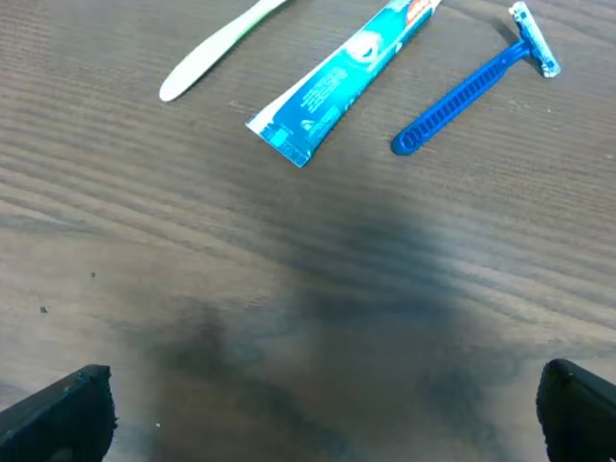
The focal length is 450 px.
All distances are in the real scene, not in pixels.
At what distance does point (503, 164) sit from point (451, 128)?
1.22 inches

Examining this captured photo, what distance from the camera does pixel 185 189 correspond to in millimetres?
199

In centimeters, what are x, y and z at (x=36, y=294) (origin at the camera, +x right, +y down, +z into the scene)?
(-10.6, 2.5, 17.6)

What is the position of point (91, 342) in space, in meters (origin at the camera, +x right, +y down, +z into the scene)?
(-0.081, 0.042, 0.169)

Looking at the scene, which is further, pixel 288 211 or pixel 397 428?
pixel 288 211

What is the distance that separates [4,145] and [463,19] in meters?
0.25

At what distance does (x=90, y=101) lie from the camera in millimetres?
217

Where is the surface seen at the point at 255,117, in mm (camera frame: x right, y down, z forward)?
(-24, -53, 210)

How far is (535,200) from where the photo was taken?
0.21m

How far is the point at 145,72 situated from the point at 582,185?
0.22 m

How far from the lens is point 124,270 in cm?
18.2

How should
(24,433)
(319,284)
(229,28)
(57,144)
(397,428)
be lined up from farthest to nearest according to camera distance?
1. (229,28)
2. (57,144)
3. (319,284)
4. (397,428)
5. (24,433)

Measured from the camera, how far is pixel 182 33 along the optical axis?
24.0 centimetres

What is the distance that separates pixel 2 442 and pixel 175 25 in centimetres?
22.9

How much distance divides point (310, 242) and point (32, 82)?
0.523 feet

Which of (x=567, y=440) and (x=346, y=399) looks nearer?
(x=567, y=440)

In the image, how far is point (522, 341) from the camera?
0.18 meters

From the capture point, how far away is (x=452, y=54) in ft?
0.81

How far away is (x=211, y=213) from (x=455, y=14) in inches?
7.41

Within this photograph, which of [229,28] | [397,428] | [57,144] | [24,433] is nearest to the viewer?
[24,433]

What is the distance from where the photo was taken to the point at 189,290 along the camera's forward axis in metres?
0.18

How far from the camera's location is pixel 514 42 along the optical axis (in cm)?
25.4

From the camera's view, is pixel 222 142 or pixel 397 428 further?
pixel 222 142
